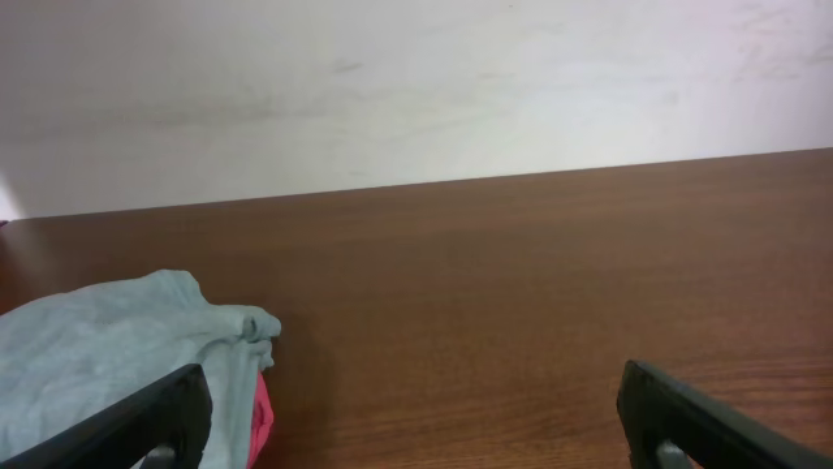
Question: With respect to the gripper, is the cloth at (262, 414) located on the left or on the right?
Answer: For the cloth at (262, 414), it's left.

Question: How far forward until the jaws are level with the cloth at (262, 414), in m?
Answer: Roughly 0.108 m ahead of the tips.

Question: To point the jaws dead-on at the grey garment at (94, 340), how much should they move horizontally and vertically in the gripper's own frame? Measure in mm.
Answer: It's 180 mm left and 83 mm down.

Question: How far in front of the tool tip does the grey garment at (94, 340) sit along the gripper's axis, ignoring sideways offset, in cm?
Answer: Close to 11.2 cm.

